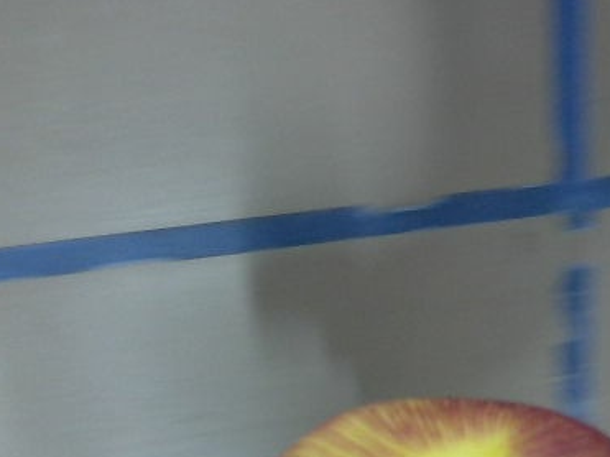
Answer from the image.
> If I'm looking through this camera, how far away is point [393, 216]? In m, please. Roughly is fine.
0.24 meters
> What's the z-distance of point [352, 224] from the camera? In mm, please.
237 millimeters
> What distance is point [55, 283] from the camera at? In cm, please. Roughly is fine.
24 centimeters
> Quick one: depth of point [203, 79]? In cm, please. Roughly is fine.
23 centimeters
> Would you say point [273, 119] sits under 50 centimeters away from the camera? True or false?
True
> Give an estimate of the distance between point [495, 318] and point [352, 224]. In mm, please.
57 millimeters
